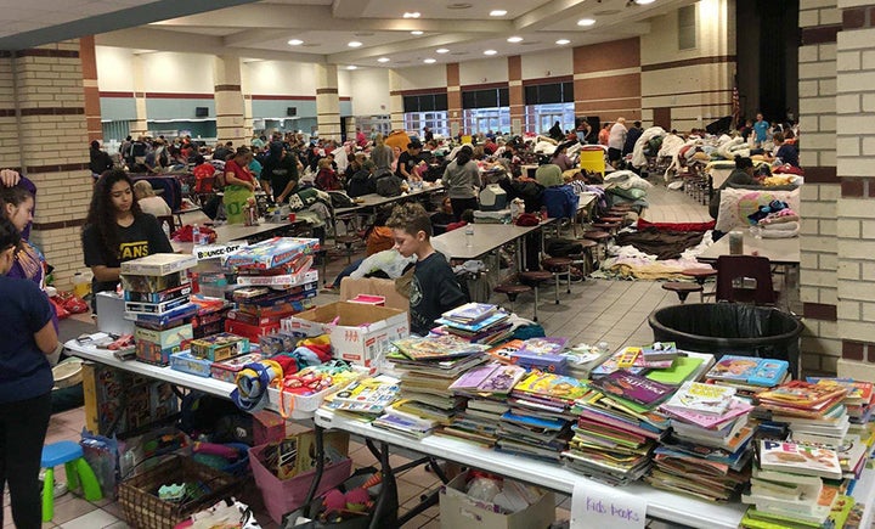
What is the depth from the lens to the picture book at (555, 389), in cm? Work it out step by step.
Opposite edges: (517, 383), (589, 390)
True size across the line of sight ≈ 25.5 cm
Size in pixels = √((589 − 517)² + (390 − 383)²) = 72 px
Focal length ≈ 780 px
Depth = focal length × true size ÷ size in pixels = 780 × 25.5 ÷ 72 = 276.2 cm
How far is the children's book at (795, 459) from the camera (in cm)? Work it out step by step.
Opposite edges: (757, 453), (840, 465)
True size across the line of sight ≈ 24.1 cm
Size in pixels = √((840 − 757)² + (465 − 453)²) = 84 px
Depth = focal length × true size ÷ size in pixels = 780 × 24.1 ÷ 84 = 223.8 cm
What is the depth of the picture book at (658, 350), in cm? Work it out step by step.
Opposite edges: (642, 352), (678, 350)
True size across the line of sight ≈ 13.7 cm
Size in pixels = √((678 − 642)² + (352 − 350)²) = 36 px
Depth = focal length × true size ÷ size in pixels = 780 × 13.7 ÷ 36 = 296.8 cm
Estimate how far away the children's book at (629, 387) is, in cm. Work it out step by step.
Opposite edges: (592, 381), (675, 389)
True size across the line of sight ≈ 27.8 cm
Size in pixels = √((675 − 592)² + (389 − 381)²) = 83 px
Depth = focal length × true size ÷ size in pixels = 780 × 27.8 ÷ 83 = 261.3 cm
